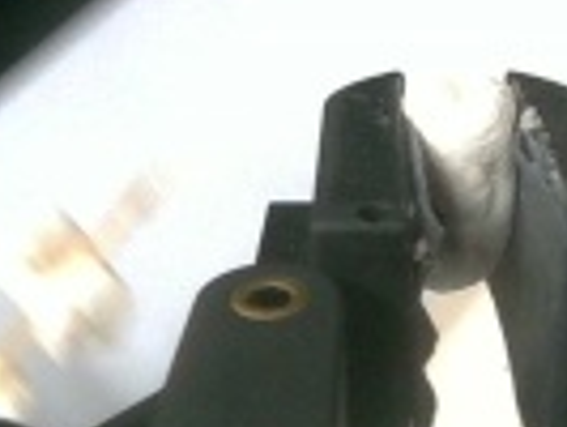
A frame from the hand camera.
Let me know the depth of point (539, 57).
Roughly 14.5 inches.
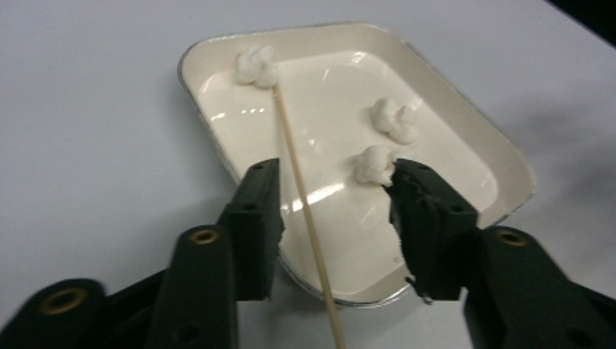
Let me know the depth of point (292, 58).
Roughly 7.8 inches.
